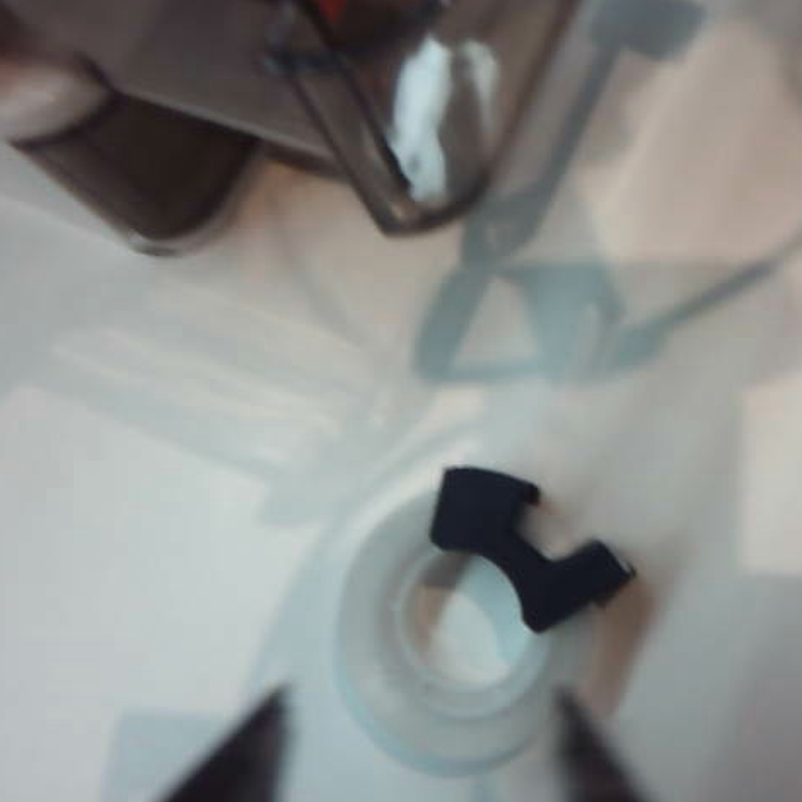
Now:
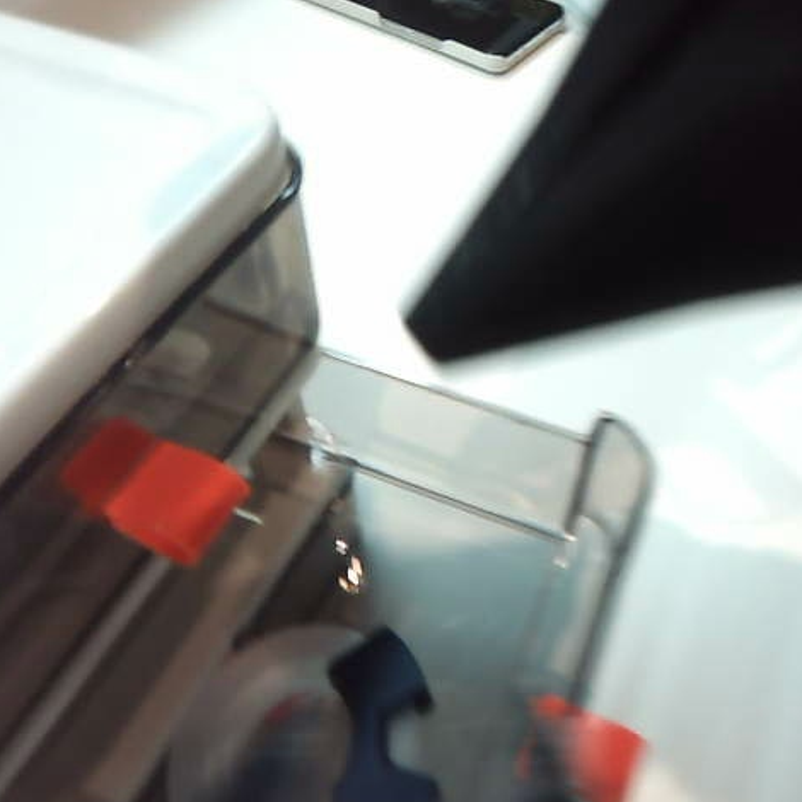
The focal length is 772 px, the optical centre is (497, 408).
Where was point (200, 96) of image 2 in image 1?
out of view
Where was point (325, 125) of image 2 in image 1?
out of view
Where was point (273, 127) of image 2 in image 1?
out of view
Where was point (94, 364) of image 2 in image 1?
out of view
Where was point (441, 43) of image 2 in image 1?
out of view
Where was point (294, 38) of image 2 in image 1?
out of view
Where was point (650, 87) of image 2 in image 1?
out of view
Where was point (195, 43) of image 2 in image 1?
out of view
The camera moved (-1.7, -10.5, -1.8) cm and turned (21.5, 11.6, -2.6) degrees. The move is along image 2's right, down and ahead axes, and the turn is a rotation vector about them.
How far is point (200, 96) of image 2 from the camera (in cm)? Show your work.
In image 1: out of view, so can't triangulate
Estimated depth ≈ 13.5 cm
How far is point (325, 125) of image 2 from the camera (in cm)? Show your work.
In image 1: out of view, so can't triangulate
Estimated depth ≈ 40.2 cm
